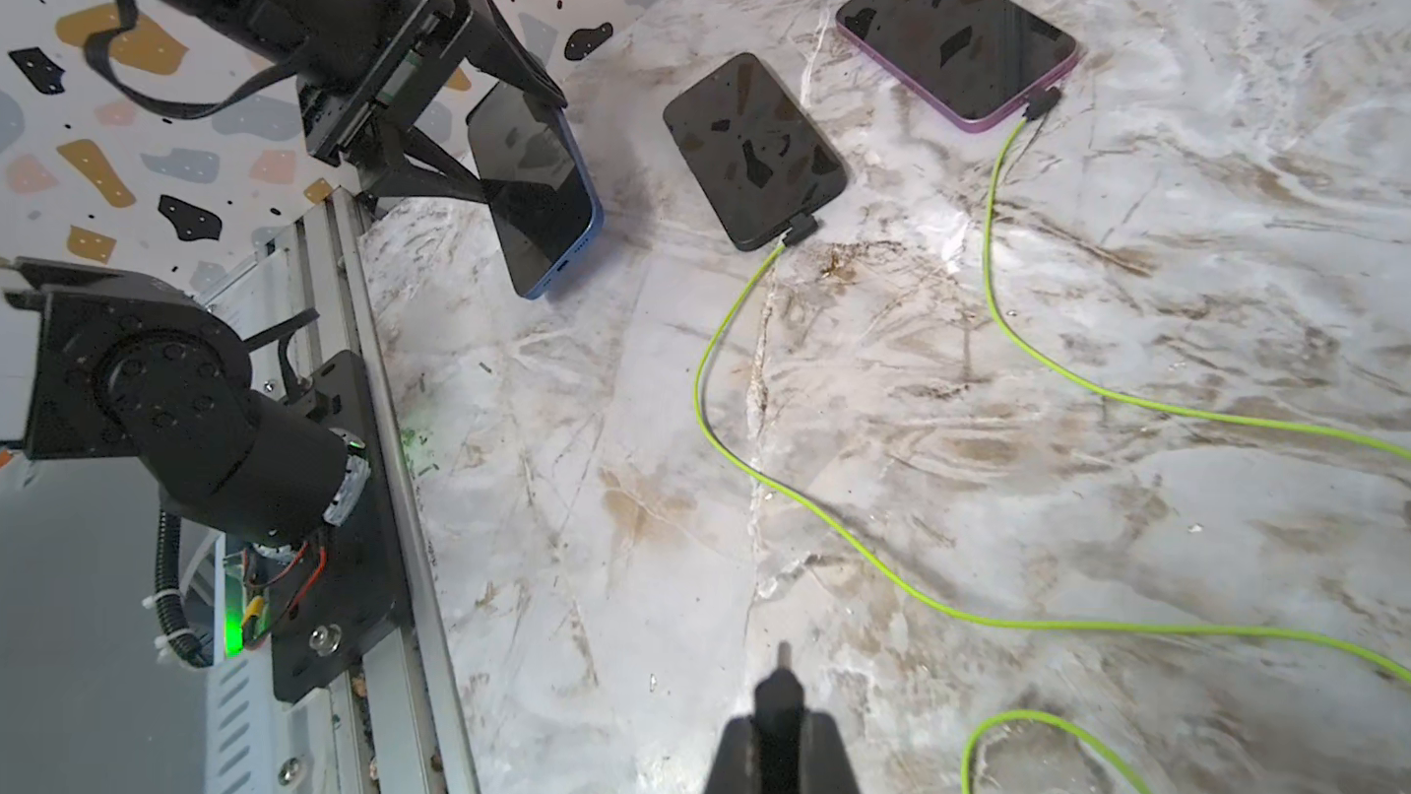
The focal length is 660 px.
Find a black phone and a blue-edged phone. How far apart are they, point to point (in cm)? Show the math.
Black phone: at (765, 165), depth ~ 37.6 cm
Blue-edged phone: at (529, 162), depth ~ 40.0 cm
Offset across the image ~ 14.3 cm
Depth offset = 40.0 - 37.6 = 2.4 cm
Distance = sqrt(offset across the image**2 + depth offset**2) = sqrt(14.3**2 + 2.4**2) = 14.5 cm
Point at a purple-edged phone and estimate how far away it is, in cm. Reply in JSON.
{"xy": [935, 26], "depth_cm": 38.0}
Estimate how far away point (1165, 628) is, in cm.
20.6
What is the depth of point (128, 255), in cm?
52.5
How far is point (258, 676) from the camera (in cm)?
32.7
